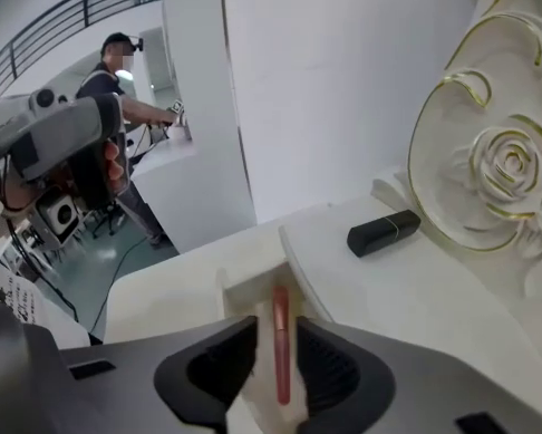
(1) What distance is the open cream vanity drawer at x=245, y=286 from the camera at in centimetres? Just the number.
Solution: 15
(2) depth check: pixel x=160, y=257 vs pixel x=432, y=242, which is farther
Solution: pixel x=160, y=257
